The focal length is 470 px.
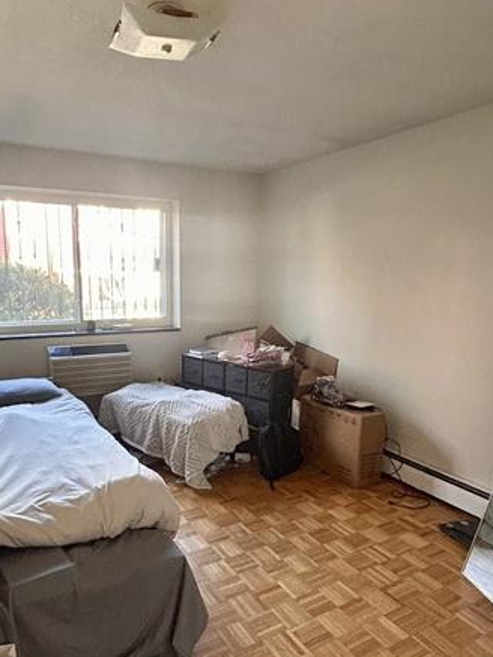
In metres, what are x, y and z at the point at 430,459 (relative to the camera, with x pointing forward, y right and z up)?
(3.07, 1.18, -0.87)

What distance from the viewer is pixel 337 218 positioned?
3.78m

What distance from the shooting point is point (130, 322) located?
4.10 metres

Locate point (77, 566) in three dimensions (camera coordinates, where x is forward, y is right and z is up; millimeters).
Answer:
(1491, -583, -817)

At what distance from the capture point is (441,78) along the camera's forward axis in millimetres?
2378

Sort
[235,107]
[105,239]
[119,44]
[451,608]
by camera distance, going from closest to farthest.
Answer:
1. [119,44]
2. [451,608]
3. [235,107]
4. [105,239]

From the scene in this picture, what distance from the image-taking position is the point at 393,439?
3.33 metres

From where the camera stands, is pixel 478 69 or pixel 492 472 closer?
pixel 478 69

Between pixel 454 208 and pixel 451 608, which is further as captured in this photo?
pixel 454 208

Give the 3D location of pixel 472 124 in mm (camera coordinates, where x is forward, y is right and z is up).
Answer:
(2846, 1259, 1136)

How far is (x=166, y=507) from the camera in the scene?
1.74 metres

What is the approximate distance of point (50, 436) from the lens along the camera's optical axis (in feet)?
7.47

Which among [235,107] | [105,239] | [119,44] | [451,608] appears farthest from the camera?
[105,239]

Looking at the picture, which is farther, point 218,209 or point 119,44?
point 218,209

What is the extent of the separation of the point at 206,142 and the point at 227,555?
273 cm

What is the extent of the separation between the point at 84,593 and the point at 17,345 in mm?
2550

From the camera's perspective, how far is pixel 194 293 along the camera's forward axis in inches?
171

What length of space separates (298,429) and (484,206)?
1.91m

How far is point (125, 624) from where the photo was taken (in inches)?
60.1

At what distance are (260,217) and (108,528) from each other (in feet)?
11.6

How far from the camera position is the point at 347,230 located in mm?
3683

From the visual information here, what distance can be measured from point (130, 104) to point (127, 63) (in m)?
0.52

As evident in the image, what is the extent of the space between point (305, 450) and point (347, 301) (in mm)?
1195
